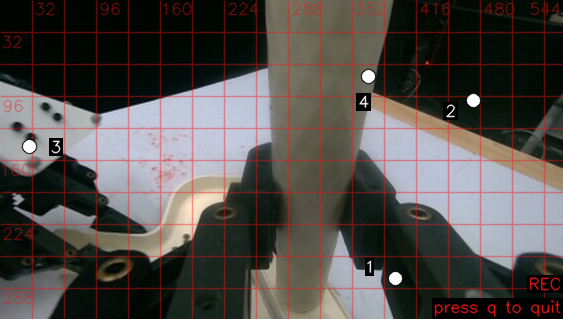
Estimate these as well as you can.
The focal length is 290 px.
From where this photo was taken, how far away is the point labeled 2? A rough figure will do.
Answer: 1.57 m.
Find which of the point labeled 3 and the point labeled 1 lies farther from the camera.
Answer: The point labeled 3.
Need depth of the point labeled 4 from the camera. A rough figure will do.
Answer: 0.06 m.
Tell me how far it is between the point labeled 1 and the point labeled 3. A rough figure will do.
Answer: 0.17 m.
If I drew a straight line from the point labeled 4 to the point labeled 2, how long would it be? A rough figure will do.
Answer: 1.86 m.
